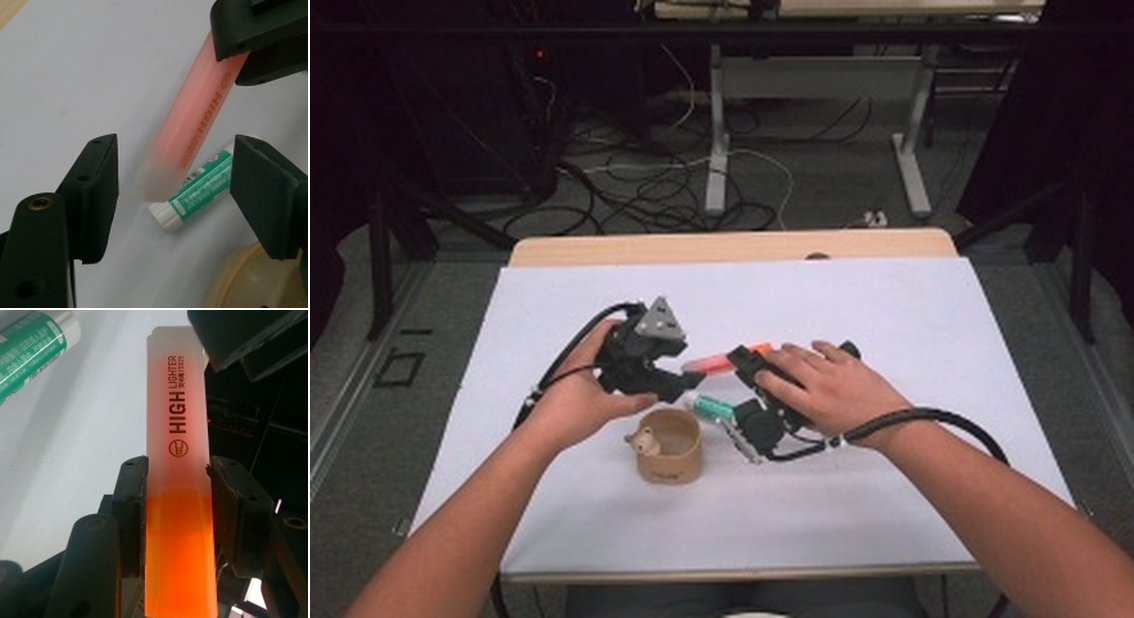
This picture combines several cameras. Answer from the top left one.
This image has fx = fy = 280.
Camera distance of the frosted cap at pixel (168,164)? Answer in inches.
4.8
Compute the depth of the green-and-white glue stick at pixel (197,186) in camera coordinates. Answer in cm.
19.5
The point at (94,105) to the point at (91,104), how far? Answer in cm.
0.3
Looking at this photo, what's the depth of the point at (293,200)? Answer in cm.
7.6
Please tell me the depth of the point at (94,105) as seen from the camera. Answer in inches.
10.4
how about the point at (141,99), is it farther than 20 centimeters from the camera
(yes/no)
Yes
